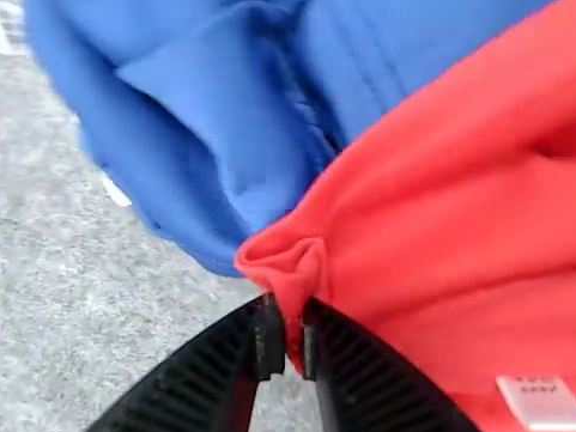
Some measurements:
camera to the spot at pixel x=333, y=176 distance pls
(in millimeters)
127mm
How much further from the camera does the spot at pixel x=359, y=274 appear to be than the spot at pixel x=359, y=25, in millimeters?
24mm
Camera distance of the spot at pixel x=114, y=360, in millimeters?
198mm
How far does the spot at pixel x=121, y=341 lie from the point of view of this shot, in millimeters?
195mm
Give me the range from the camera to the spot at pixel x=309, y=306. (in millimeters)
131mm
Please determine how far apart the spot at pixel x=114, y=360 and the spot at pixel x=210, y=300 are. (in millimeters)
42mm
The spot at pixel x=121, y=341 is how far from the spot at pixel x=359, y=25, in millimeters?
136mm
